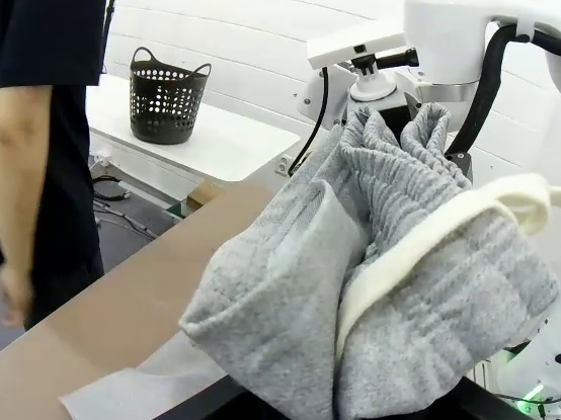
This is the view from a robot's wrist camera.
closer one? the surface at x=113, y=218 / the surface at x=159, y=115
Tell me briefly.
the surface at x=159, y=115
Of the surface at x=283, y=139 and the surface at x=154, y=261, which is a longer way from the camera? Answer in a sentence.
The farther one is the surface at x=283, y=139.
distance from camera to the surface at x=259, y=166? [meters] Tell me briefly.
1.025 m or so.
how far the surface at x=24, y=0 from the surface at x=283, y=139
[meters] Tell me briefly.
Around 1.039 m.
